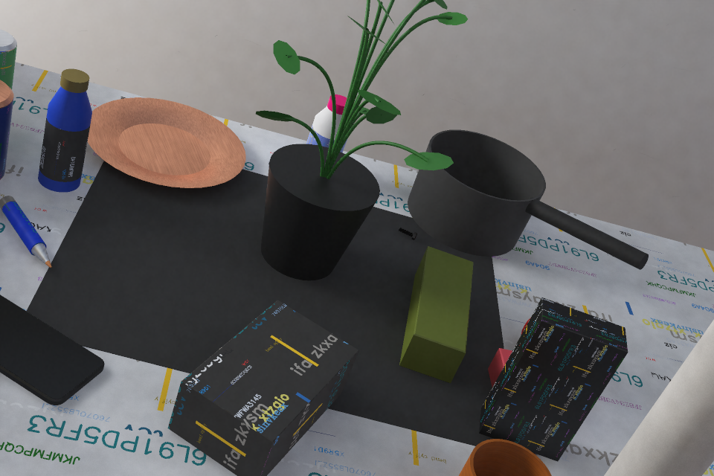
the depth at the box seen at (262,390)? 866 mm
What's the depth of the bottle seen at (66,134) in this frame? 1068 mm
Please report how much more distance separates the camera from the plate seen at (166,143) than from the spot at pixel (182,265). 183 mm
